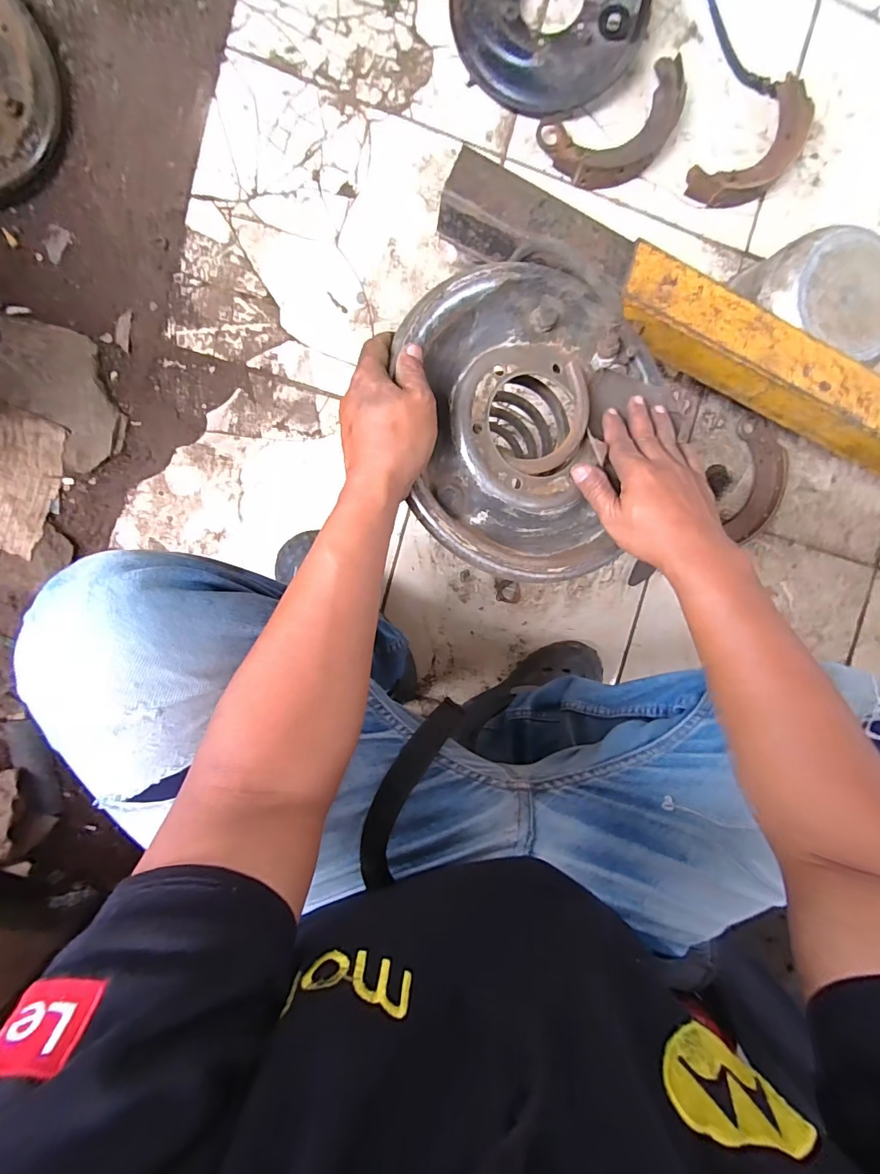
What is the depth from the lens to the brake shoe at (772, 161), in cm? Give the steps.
Edges: (689, 199), (804, 85)
Actual size across the view ≈ 24.6 cm
Size in the image = √((804 - 689)² + (199 - 85)²) = 162 px
Focal length ≈ 450 px
Distance = focal length · actual size / size in the image = 450 · 24.6 / 162 = 68.3 cm
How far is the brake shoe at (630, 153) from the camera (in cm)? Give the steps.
Edges: (538, 145), (683, 66)
Actual size across the view ≈ 24.1 cm
Size in the image = √((683 - 538)² + (145 - 66)²) = 165 px
Distance = focal length · actual size / size in the image = 450 · 24.1 / 165 = 65.7 cm
